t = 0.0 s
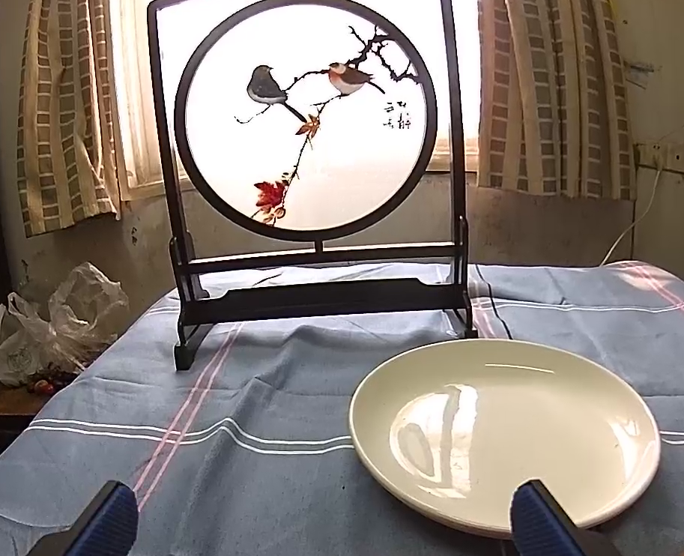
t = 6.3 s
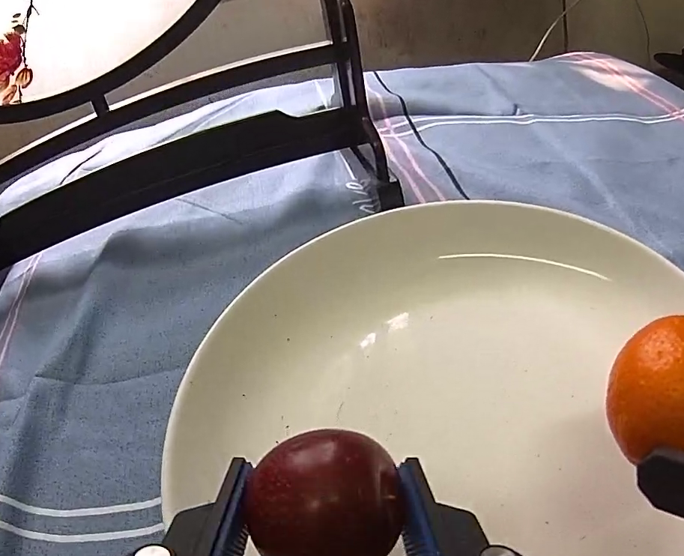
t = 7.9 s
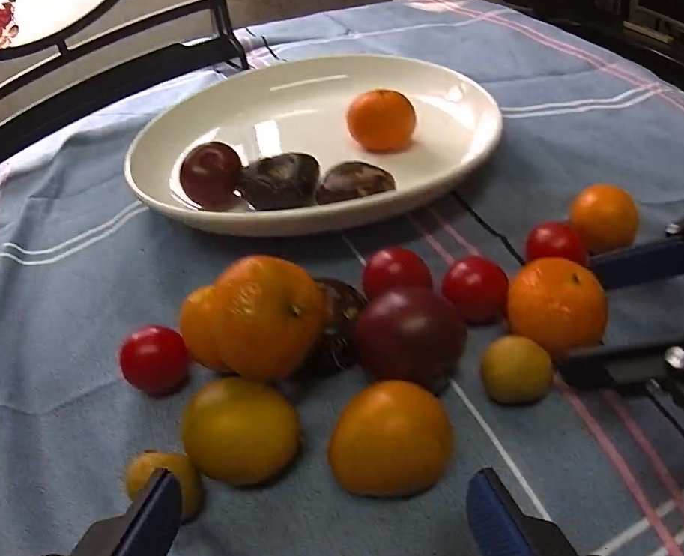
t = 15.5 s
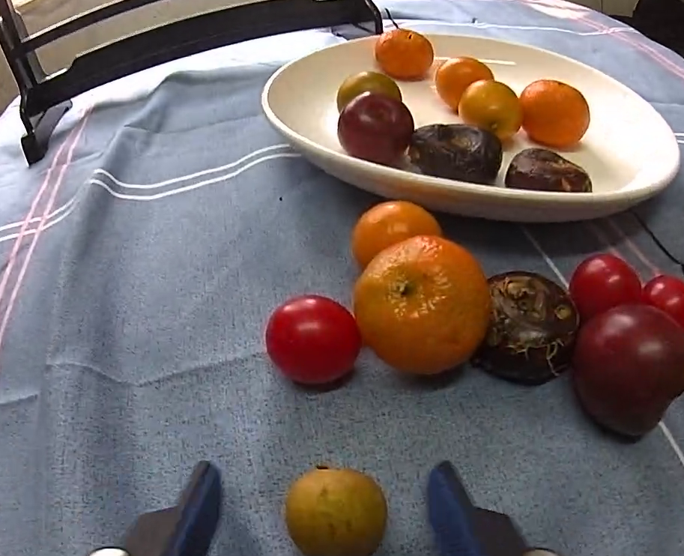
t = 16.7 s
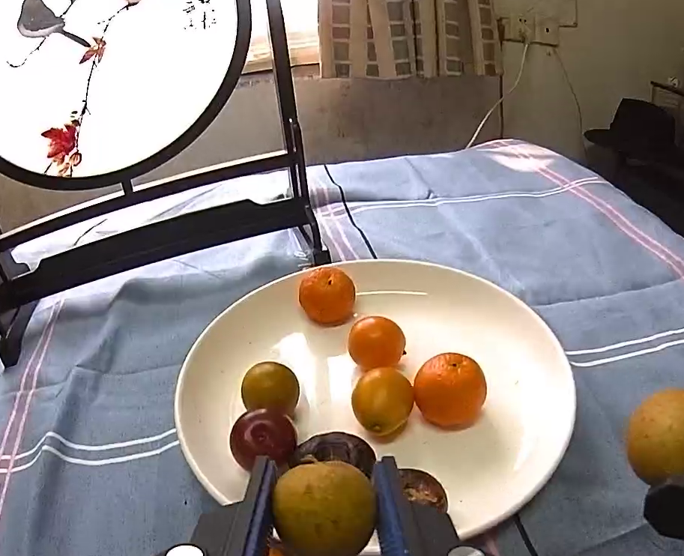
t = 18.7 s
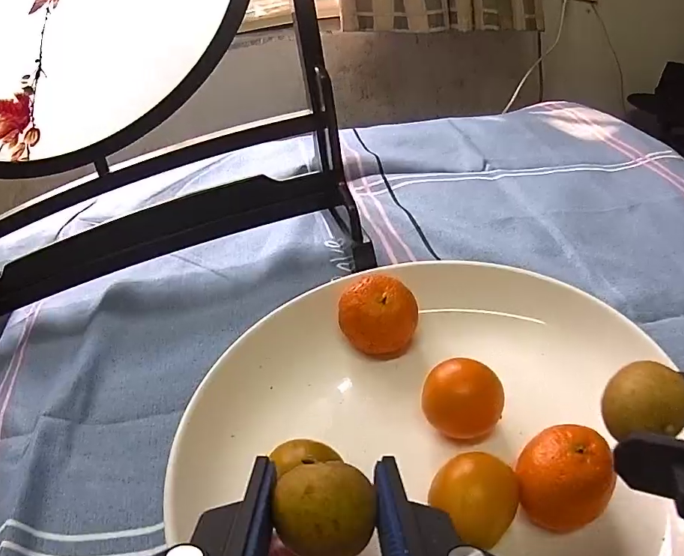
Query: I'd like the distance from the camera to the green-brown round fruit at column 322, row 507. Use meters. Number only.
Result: 0.09
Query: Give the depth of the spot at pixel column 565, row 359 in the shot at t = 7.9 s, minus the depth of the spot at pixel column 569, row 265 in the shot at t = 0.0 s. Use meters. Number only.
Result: -1.06
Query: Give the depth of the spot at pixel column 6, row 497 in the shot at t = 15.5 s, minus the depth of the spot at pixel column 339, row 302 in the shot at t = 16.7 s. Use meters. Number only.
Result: -0.23
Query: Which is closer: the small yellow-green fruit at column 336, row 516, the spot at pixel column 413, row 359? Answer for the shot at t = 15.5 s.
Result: small yellow-green fruit at column 336, row 516
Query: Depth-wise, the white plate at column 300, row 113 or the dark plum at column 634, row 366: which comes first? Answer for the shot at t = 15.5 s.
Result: dark plum
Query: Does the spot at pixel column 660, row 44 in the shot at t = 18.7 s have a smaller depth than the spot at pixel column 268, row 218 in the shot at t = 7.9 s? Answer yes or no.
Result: No.
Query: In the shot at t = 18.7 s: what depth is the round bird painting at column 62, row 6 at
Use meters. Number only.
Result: 0.23
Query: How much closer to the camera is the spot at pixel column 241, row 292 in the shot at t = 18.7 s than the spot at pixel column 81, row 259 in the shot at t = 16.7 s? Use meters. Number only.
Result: 0.09
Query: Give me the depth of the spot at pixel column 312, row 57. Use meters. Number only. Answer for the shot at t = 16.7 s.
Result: 1.02
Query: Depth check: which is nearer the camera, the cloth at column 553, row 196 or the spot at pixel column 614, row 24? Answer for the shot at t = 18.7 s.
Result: cloth at column 553, row 196
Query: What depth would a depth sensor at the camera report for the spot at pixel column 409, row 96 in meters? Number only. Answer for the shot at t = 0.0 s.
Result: 0.51
